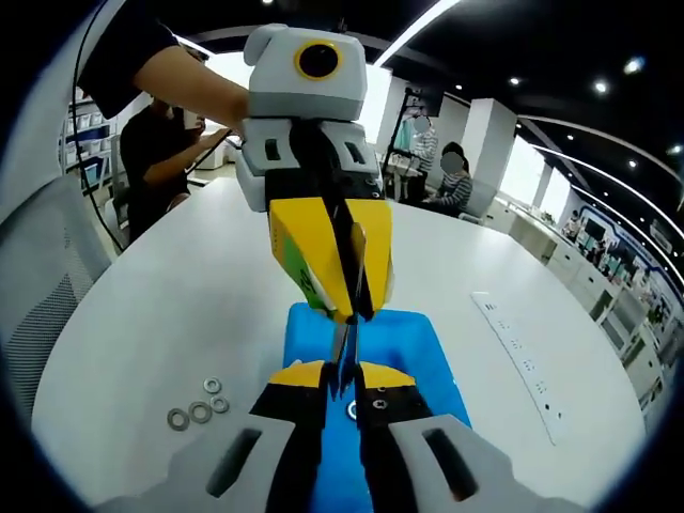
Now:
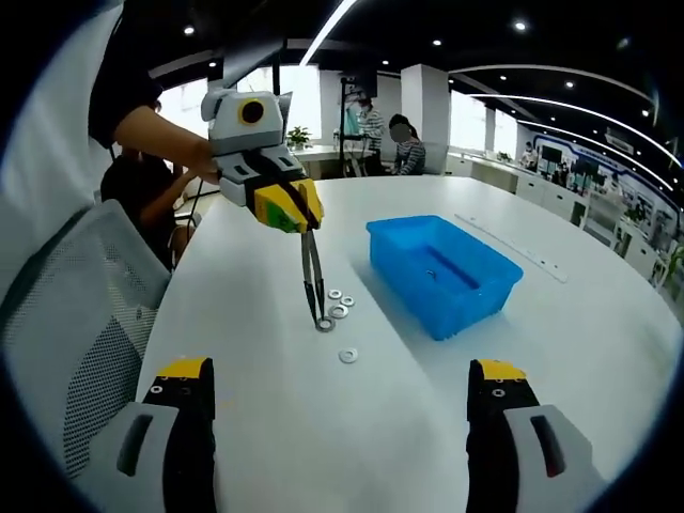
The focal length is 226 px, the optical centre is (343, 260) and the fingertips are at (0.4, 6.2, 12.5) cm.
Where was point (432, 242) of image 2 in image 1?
[408, 348]
